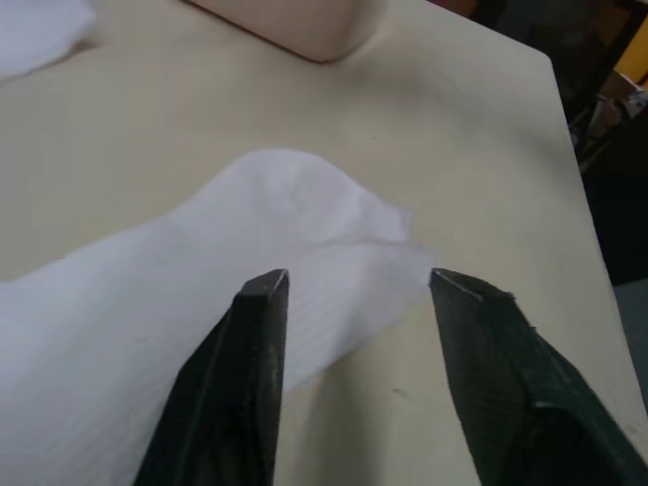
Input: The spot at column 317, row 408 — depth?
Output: Somewhere near 111 mm.
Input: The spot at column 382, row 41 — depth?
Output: Somewhere near 357 mm.
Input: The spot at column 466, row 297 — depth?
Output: Somewhere near 78 mm.
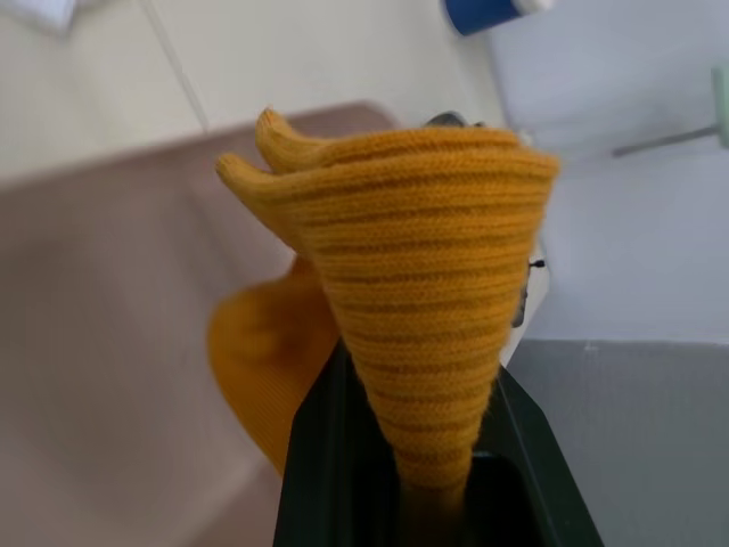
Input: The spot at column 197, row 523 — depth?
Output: Somewhere near 212 mm.
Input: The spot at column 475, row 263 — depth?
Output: Somewhere near 52 mm.
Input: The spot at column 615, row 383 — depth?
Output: Somewhere near 549 mm.
